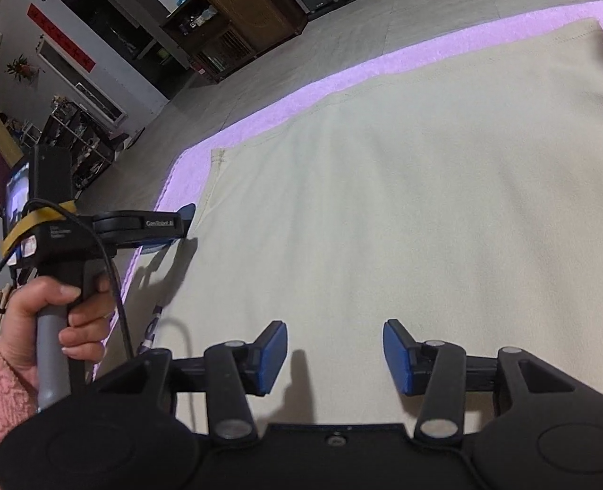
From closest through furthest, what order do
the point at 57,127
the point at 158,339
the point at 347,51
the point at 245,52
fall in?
the point at 158,339
the point at 347,51
the point at 245,52
the point at 57,127

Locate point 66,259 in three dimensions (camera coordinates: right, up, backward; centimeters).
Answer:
(-16.5, -1.0, -20.7)

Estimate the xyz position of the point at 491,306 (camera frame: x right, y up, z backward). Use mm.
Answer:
(82, -27, -136)

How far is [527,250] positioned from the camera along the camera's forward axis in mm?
137

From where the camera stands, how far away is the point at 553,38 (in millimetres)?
183

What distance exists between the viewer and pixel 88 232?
0.210 m

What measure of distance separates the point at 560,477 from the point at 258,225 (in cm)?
26.4

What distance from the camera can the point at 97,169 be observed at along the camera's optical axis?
380.1cm

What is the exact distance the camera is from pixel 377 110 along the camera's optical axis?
0.842ft

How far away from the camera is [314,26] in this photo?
1.789m

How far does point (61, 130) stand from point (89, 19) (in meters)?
1.393

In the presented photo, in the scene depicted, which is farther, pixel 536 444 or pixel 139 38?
pixel 139 38

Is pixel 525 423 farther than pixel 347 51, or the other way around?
pixel 347 51

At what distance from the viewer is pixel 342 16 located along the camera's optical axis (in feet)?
5.313

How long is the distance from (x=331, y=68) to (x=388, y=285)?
135.8 centimetres

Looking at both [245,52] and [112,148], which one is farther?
[112,148]

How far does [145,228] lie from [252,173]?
0.123 m

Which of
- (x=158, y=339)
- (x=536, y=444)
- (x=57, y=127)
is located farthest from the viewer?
(x=57, y=127)

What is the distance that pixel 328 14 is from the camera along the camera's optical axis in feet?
5.824

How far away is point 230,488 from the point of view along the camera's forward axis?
1.69 inches

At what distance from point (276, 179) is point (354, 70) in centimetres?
13.9

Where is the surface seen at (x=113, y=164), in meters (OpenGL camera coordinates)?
(-2.199, 0.917, -3.585)

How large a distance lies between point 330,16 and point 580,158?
2.060 metres
